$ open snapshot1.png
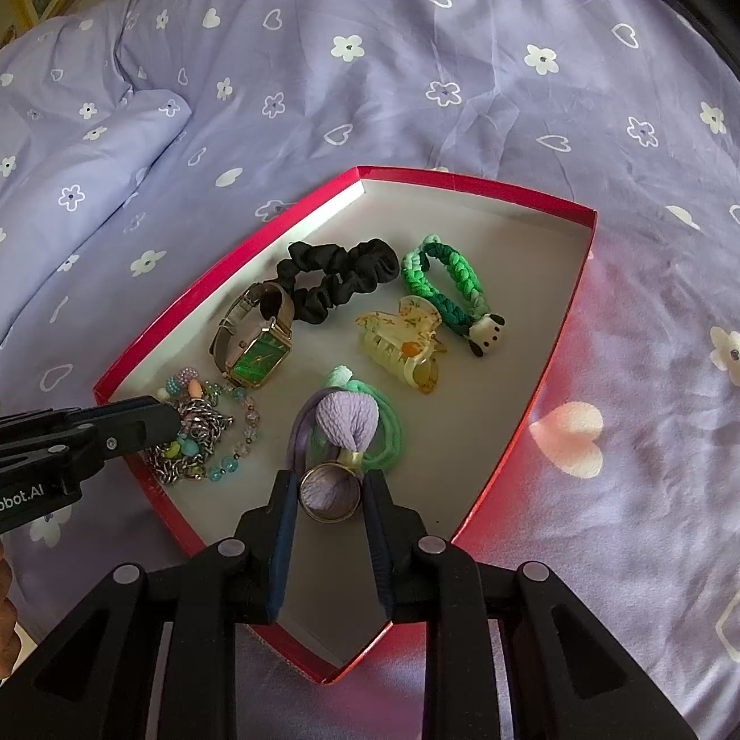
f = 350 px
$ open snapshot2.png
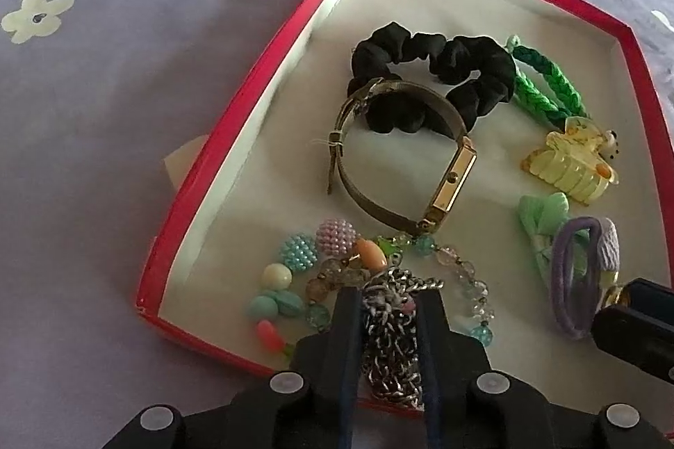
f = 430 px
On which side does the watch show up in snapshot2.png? right
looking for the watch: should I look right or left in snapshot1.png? left
